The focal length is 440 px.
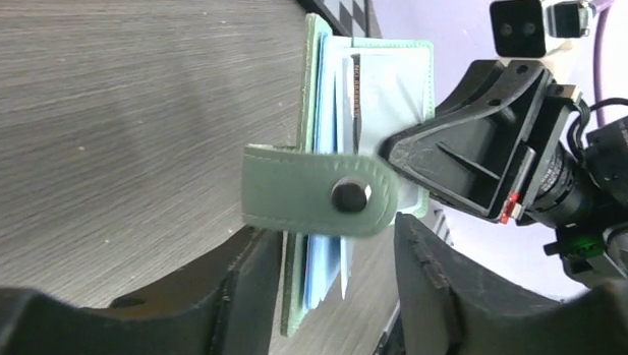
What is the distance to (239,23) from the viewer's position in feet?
1.294

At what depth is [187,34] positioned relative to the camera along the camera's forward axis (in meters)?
0.337

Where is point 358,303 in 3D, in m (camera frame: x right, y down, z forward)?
(0.050, 0.138, 0.482)

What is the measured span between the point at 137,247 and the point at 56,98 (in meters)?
0.094

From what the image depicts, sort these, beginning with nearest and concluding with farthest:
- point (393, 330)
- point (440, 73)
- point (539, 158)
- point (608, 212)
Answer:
point (539, 158) < point (608, 212) < point (393, 330) < point (440, 73)

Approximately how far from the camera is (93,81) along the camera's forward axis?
0.262 m

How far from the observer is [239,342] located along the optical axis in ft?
0.303

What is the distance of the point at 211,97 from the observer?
0.345m

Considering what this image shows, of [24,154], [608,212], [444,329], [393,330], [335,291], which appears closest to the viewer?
[444,329]

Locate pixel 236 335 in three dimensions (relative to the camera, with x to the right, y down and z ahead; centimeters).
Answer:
(-1.5, 3.1, 9.0)

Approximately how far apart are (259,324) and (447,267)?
0.051 meters

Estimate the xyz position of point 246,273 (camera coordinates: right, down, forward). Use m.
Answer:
(-0.014, 0.021, 0.098)

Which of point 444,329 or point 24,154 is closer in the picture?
point 444,329

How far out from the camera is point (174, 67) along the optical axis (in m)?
0.318

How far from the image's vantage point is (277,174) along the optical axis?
0.120m

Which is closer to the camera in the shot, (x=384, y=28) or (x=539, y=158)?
(x=539, y=158)

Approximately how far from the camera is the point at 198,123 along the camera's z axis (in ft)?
1.079

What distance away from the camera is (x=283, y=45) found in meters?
0.451

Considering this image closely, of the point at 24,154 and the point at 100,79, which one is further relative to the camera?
the point at 100,79

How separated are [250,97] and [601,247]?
0.304 m

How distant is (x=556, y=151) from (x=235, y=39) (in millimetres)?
273

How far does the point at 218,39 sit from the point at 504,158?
24.6 centimetres

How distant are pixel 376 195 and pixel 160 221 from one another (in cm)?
20.6
